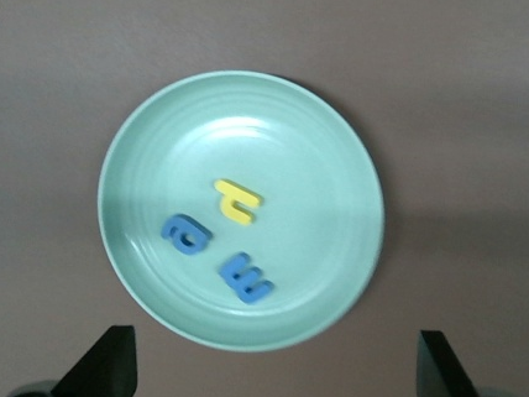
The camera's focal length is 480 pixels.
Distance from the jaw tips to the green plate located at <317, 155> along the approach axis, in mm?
179

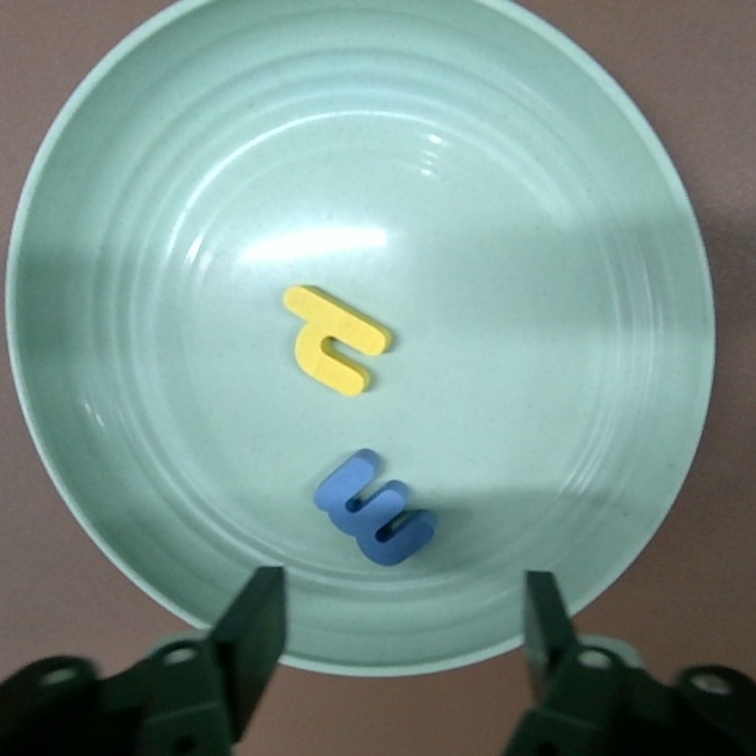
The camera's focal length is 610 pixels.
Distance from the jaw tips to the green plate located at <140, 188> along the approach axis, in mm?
25

